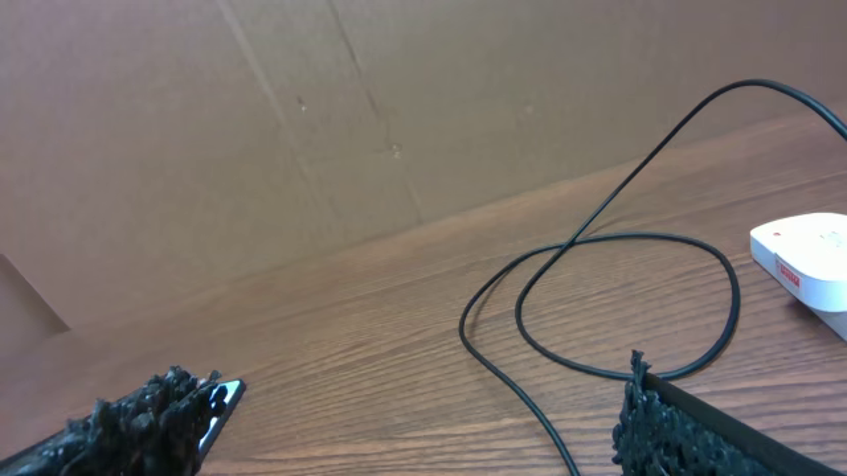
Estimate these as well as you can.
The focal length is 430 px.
Prompt: State the lateral offset of the phone with respect to the gripper tips. Answer in cm.
Response: The sideways correction needed to align the end effector with the phone is 19.9 cm to the left.

Prompt: How far does the camera sit from the phone? Answer in cm.
Response: The camera sees the phone at a depth of 45.8 cm.

